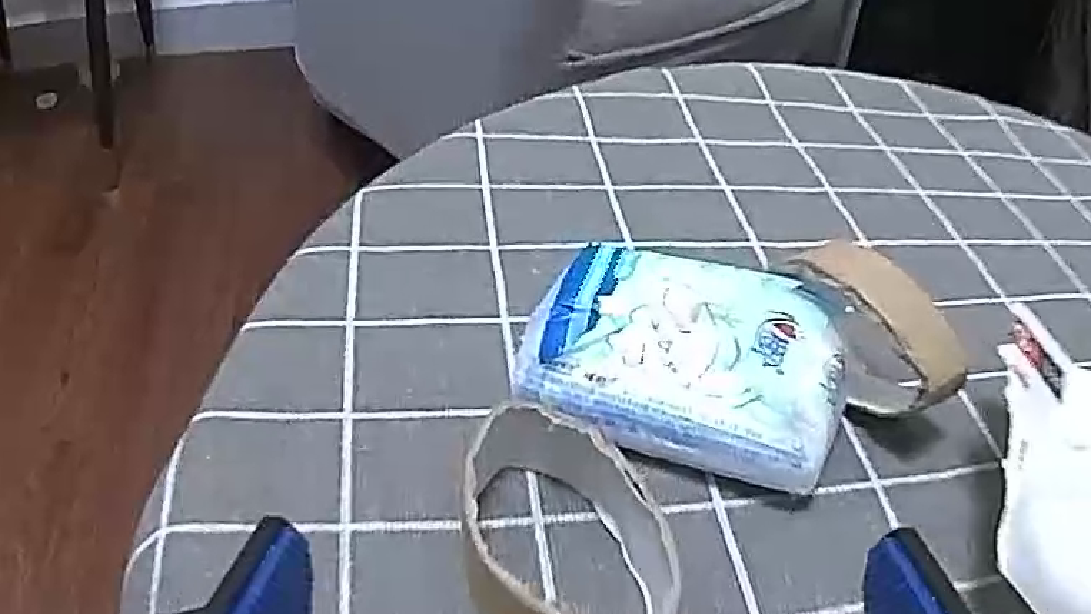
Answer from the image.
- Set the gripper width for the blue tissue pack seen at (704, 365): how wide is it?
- 8 cm.
